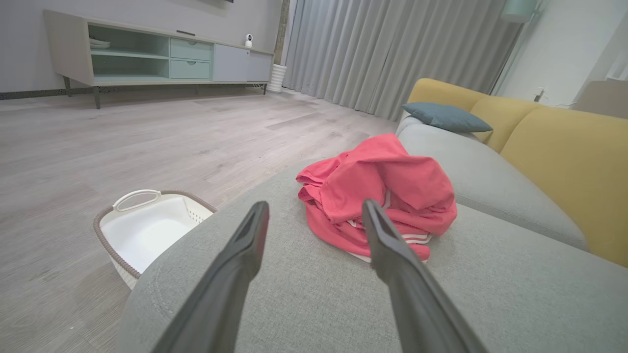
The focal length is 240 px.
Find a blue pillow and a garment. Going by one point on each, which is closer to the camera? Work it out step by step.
Blue pillow: at (445, 116), depth ≈ 161.5 cm
Garment: at (374, 172), depth ≈ 30.7 cm
Comparison: 30.7 < 161.5
Answer: garment
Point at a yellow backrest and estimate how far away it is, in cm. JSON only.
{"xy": [565, 147], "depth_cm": 91.6}
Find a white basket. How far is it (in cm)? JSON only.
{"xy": [138, 229], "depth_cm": 61.5}
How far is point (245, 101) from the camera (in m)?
2.485
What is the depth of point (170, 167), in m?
1.088
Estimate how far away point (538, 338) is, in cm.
23.8
